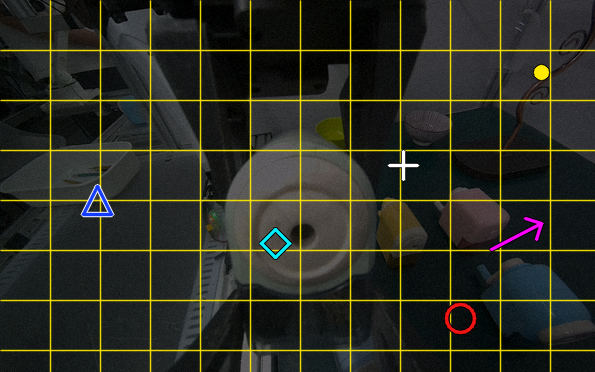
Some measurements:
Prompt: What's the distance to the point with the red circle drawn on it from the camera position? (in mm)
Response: approx. 293mm

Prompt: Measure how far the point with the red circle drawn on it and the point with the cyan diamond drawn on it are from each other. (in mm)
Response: approx. 359mm

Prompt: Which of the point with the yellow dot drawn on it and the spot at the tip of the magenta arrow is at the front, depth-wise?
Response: the spot at the tip of the magenta arrow

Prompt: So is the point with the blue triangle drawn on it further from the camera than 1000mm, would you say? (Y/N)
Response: N

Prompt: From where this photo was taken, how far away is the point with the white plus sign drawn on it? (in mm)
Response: approx. 530mm

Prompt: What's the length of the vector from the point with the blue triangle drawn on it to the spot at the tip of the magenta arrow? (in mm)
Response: approx. 946mm

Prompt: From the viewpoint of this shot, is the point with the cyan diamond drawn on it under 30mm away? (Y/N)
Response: N

